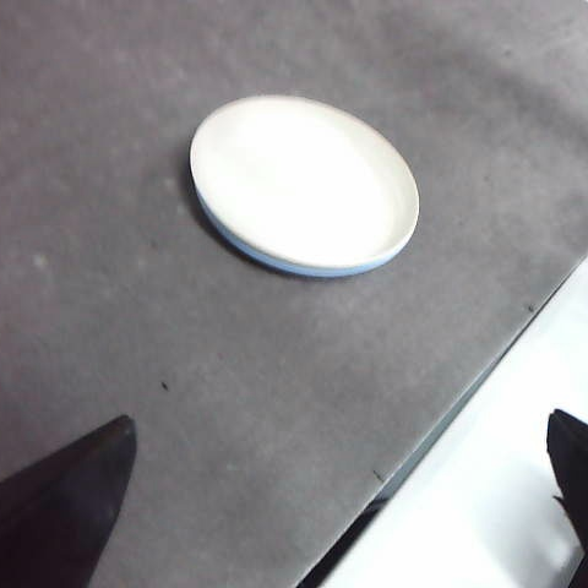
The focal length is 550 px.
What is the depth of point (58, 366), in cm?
37.2
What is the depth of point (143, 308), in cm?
41.0
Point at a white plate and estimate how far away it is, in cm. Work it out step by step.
Location: (300, 183)
Edges: (193, 143), (412, 230)
Span in pixels = sqrt((412 - 193)^2 + (230 - 143)^2) = 236 px
Actual span: about 20.1 cm
Depth = focal length * actual span / span in pixels = 550 * 20.1 / 236 = 46.8 cm
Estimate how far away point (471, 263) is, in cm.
52.1
